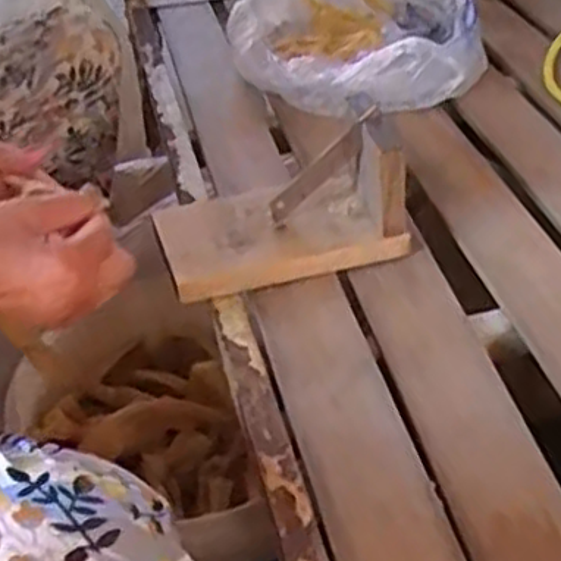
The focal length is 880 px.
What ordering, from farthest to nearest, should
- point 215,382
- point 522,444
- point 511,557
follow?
1. point 215,382
2. point 522,444
3. point 511,557

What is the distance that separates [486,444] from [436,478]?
0.120 ft

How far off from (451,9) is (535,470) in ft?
1.747

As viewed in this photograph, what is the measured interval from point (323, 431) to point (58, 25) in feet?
1.521

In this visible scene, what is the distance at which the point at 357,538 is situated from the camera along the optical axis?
1.422ft

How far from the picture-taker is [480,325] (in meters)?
0.558

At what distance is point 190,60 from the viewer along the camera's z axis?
91.2 centimetres

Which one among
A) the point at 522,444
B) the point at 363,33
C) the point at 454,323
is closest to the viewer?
the point at 522,444

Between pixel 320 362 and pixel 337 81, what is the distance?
0.907 feet

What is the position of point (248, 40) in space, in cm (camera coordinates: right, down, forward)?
(-3.0, -22.4, 81.0)

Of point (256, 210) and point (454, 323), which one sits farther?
point (256, 210)

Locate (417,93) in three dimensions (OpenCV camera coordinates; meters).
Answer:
(0.114, -0.155, 0.720)

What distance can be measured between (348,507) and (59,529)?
5.98 inches

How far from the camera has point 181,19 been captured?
3.072 feet

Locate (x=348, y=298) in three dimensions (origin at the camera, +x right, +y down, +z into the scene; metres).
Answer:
(0.044, 0.012, 0.569)

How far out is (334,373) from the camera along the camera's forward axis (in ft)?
1.694

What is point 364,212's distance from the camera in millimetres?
603

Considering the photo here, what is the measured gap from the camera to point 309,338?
1.773 ft

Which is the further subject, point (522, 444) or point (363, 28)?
point (363, 28)

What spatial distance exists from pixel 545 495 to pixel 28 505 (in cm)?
25.1

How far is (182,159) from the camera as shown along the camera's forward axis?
70.0cm

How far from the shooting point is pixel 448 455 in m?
0.468

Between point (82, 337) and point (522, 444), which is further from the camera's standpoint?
point (82, 337)
